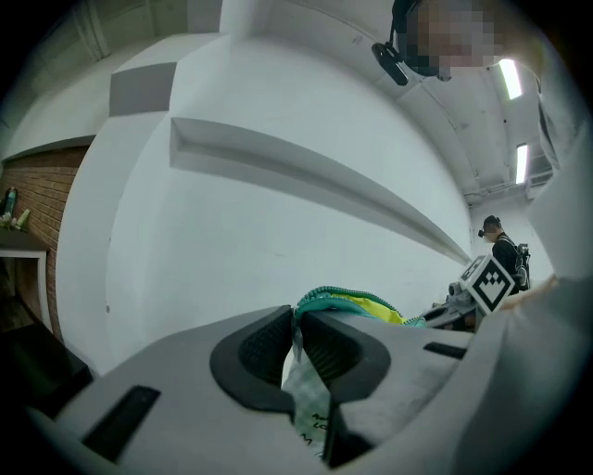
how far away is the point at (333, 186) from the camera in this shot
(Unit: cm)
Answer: Estimated at 74.3cm.
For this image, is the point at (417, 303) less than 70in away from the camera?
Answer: yep
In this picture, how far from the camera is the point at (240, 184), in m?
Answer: Roughly 0.571m from the viewpoint.
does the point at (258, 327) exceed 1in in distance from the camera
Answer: yep
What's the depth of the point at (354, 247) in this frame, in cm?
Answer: It's about 74.9cm away.
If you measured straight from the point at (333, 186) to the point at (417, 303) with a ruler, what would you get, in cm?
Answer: Straight line: 130.5cm.
